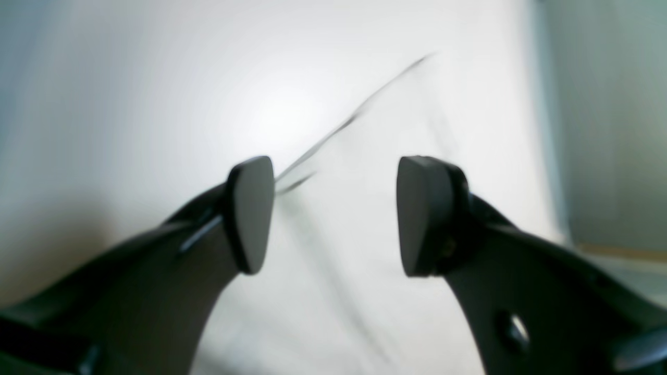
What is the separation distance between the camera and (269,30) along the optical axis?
21.3 centimetres

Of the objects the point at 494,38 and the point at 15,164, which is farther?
the point at 494,38

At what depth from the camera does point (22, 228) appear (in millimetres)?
137

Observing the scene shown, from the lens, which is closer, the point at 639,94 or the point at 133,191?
the point at 133,191

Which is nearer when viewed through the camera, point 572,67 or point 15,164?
point 15,164

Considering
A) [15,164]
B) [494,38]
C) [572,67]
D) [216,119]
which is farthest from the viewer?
[572,67]

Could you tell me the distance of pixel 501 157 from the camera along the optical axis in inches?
17.65

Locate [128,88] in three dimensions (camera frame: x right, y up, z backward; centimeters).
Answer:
(-12.2, 5.9, -16.3)

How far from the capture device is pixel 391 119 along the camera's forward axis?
11.58 inches

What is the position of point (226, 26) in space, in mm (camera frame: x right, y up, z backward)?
(-78, 113, -194)

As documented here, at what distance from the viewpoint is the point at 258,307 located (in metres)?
0.210

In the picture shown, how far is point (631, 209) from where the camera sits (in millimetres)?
644

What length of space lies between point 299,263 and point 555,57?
0.653 meters

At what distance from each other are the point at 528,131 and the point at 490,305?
56.1 cm

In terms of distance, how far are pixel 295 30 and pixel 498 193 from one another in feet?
1.254

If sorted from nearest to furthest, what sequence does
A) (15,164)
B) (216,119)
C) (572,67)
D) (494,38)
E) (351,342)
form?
1. (15,164)
2. (216,119)
3. (351,342)
4. (494,38)
5. (572,67)

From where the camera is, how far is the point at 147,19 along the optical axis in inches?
6.60

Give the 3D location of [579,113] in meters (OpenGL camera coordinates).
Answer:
(0.509, 0.164, -0.593)

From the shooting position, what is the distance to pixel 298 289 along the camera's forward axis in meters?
0.231

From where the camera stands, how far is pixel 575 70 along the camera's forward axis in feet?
1.812

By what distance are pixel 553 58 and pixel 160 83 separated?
0.692 metres

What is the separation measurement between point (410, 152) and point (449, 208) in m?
0.243

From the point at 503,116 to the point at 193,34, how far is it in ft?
1.468
